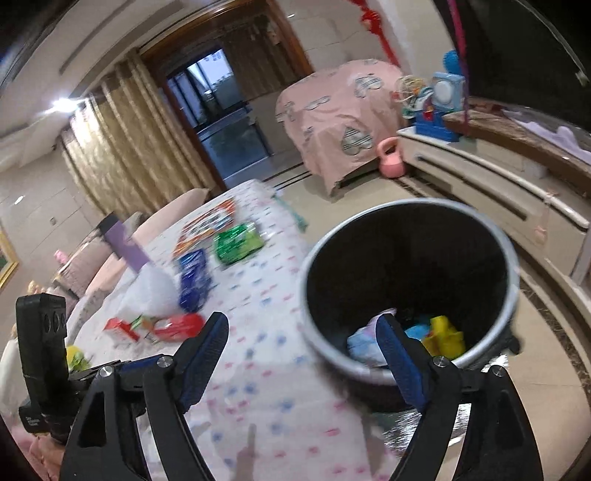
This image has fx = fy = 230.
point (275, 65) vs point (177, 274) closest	point (177, 274)
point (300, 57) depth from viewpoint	160 cm
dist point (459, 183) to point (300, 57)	193 cm
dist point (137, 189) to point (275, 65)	264 cm
